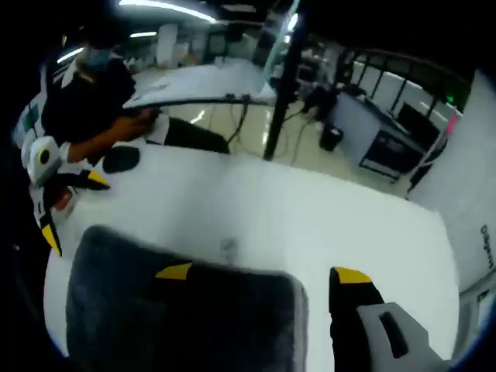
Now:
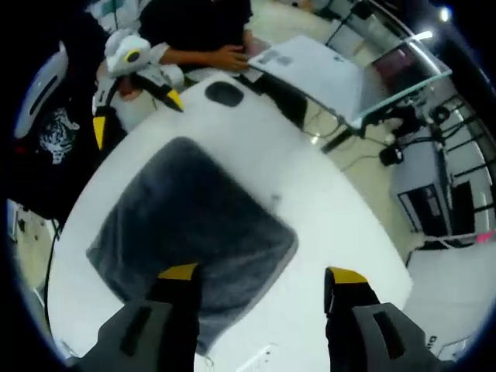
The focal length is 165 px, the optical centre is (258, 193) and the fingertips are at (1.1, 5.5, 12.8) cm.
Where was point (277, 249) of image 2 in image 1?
[278, 313]
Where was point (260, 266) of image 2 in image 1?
[272, 347]
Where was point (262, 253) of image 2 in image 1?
[260, 331]
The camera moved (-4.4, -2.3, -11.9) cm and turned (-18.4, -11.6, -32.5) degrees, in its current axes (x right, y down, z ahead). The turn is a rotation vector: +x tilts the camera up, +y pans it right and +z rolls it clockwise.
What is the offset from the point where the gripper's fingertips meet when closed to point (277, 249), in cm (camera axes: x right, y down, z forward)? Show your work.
Same point in image 1: (278, 313)
Lens distortion: too large to triangulate
Depth ≈ 31.2 cm
Right of the camera ≈ 3.7 cm
Down from the camera ≈ 11.1 cm
From the fingertips = (right, down, depth) - fingertips = (3.7, 11.1, 31.2) - (1.1, 5.5, 12.8) = (2.6, 5.6, 18.4) cm
Is that point where the fingertips would close? no
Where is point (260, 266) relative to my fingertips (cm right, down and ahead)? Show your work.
Same point in image 1: (272, 347)
Lens distortion: too large to triangulate
Depth ≈ 29.6 cm
Right of the camera ≈ 0.4 cm
Down from the camera ≈ 14.3 cm
From the fingertips = (right, down, depth) - fingertips = (0.4, 14.3, 29.6) - (1.1, 5.5, 12.8) = (-0.7, 8.8, 16.8) cm
Is that point where the fingertips would close? no
